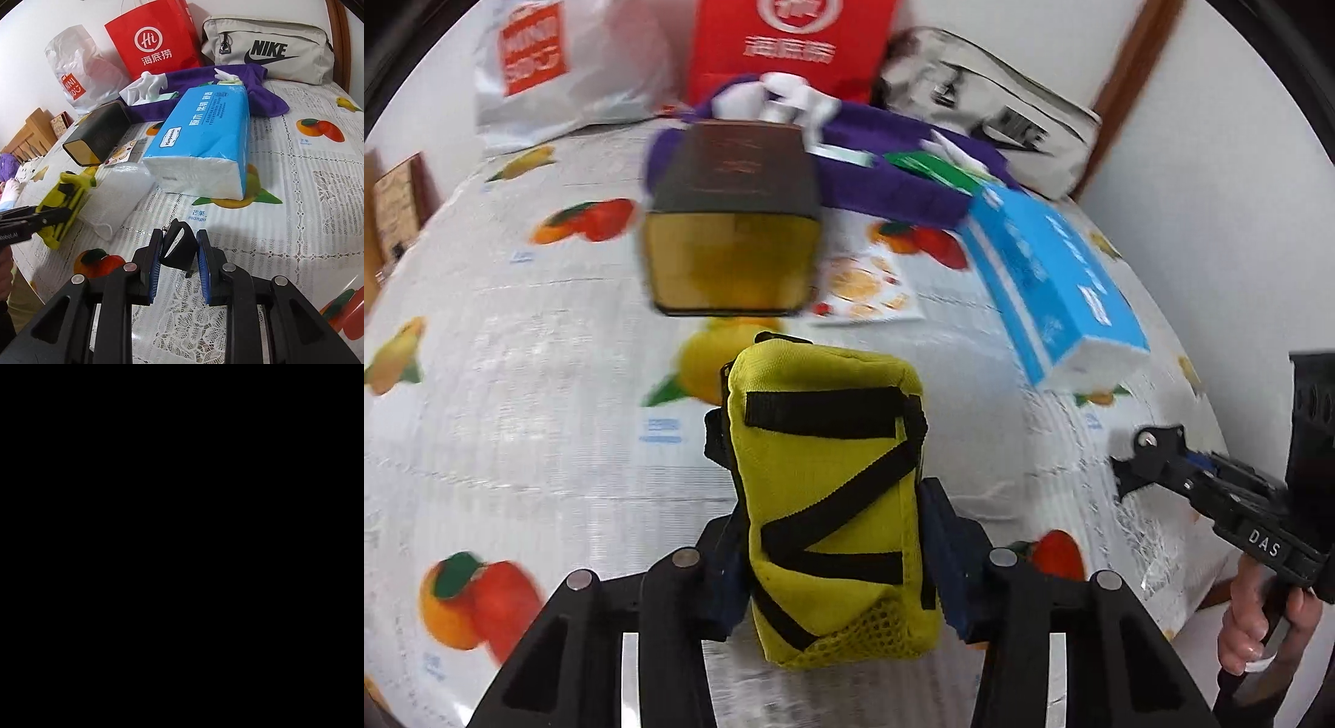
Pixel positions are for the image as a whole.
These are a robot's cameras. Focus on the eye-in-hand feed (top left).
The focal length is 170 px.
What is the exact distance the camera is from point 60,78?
0.40 m

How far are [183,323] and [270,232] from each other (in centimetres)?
10.5

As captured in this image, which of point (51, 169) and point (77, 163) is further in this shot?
point (51, 169)

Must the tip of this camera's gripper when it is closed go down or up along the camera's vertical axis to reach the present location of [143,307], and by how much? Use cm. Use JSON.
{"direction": "down", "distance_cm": 6.4}

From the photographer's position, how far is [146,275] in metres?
0.07

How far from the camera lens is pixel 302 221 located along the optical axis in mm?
125

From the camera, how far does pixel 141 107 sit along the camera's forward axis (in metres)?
0.30

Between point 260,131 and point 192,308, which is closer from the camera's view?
point 192,308

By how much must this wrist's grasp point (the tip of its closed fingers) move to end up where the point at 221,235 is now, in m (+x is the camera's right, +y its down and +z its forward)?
(0.036, 0.003, 0.016)

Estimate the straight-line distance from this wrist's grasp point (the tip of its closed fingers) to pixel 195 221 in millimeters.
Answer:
34

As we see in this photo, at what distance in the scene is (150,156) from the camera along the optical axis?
0.499ft

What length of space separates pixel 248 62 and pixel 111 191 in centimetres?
41.3

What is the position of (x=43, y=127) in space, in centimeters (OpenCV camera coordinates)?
(-83.5, -34.5, 75.1)

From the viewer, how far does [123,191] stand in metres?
0.21

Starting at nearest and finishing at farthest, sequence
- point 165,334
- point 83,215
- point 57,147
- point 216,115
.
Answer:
point 165,334 → point 216,115 → point 83,215 → point 57,147

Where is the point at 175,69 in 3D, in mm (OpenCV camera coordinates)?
(-17, -331, 427)

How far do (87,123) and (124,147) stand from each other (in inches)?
3.58

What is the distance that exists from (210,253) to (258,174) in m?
0.12

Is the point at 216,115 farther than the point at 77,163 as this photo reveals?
No

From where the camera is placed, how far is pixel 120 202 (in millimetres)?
202

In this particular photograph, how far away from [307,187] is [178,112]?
16.4 centimetres

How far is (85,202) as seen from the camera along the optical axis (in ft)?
0.73

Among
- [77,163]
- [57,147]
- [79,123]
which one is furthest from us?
[79,123]

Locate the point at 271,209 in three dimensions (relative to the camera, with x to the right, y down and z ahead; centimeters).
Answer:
(8.3, 2.4, 14.3)

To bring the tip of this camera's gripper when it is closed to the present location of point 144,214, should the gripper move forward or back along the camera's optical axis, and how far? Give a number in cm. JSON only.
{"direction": "forward", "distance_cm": 5.3}

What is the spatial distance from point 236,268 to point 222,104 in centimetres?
15.7

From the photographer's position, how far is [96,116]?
0.27 metres
